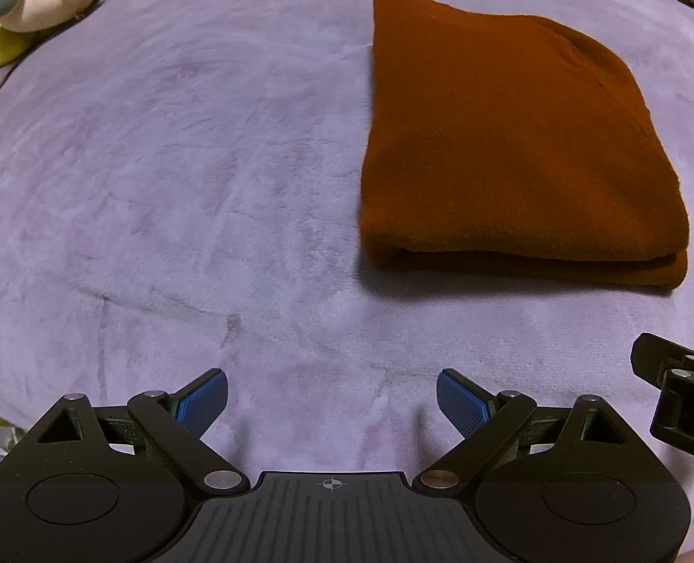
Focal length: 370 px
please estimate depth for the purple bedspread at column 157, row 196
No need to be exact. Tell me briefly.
Depth: 260 millimetres.
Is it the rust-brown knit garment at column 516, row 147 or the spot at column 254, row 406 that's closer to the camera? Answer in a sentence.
The nearer one is the rust-brown knit garment at column 516, row 147.
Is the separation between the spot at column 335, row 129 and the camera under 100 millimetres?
nope
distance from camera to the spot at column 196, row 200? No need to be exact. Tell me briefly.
253 millimetres from the camera.
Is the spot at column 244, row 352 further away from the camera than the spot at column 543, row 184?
yep
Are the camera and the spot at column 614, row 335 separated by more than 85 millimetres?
yep
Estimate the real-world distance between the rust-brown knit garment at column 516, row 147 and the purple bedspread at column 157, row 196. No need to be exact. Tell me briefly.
approx 257 millimetres
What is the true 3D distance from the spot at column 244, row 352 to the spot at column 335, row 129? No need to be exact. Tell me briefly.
Roughly 172 millimetres in a straight line.
